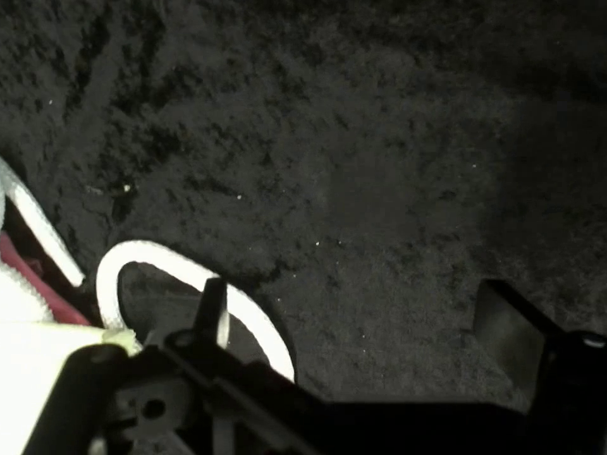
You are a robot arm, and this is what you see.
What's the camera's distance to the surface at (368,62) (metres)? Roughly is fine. 0.22
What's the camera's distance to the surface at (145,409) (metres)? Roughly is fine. 0.11
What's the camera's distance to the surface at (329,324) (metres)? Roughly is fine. 0.28
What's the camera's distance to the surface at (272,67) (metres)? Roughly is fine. 0.24
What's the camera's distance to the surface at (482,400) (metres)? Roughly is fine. 0.27
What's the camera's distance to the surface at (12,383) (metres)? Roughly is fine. 0.29
